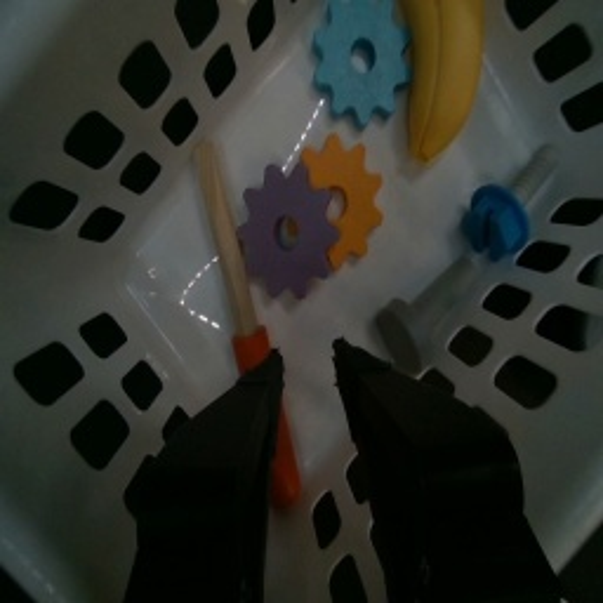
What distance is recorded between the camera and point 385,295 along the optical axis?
21.1cm

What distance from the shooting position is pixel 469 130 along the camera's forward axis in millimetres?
204

